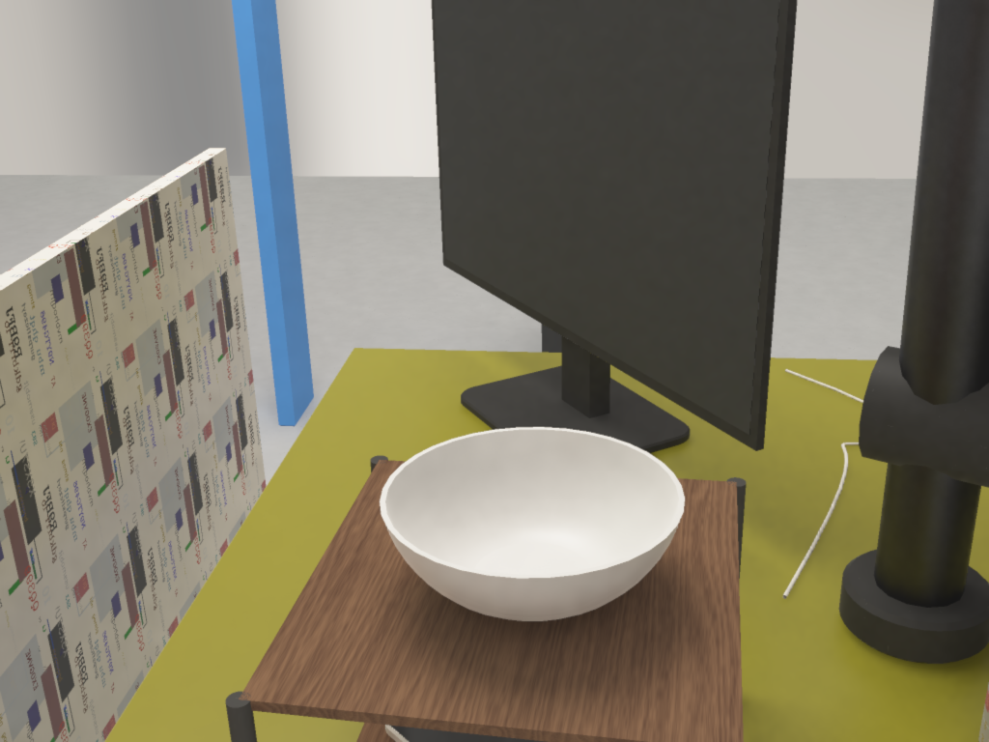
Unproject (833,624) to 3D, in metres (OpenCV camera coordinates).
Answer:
(0.256, 0.192, 0.860)

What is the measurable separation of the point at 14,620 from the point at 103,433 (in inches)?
7.95

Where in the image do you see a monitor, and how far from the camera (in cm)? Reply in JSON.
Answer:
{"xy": [620, 200], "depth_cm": 102.6}

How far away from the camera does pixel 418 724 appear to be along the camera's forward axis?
530 mm

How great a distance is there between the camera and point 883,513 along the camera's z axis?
2.723 feet

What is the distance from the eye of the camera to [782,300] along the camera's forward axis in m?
3.582

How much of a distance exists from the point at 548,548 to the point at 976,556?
0.470 metres

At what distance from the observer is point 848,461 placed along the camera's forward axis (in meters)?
1.099

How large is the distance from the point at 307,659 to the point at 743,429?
18.91 inches

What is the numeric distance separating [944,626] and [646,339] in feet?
1.183

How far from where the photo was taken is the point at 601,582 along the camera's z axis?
54.7cm

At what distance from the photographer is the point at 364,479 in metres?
1.090

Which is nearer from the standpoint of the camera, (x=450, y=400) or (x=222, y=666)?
(x=222, y=666)

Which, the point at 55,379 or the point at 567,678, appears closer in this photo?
the point at 567,678

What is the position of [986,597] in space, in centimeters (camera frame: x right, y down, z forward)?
(35.8, 16.5, 82.8)

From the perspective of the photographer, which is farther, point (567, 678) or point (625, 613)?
point (625, 613)

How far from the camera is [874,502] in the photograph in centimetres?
102.5

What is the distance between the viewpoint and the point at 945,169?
0.691 m
